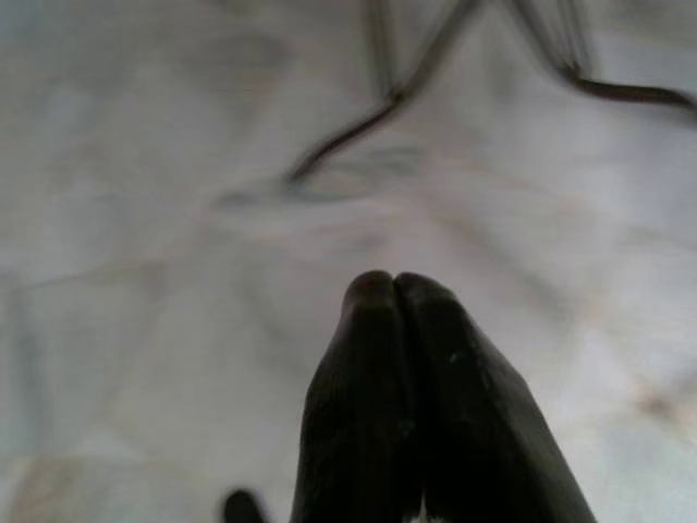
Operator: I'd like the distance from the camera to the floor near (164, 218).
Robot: 821 mm.
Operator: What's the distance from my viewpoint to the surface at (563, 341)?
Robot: 619 mm.
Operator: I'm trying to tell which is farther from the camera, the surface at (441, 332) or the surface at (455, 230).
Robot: The surface at (455, 230).
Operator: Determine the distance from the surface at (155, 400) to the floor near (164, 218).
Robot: 328 mm.
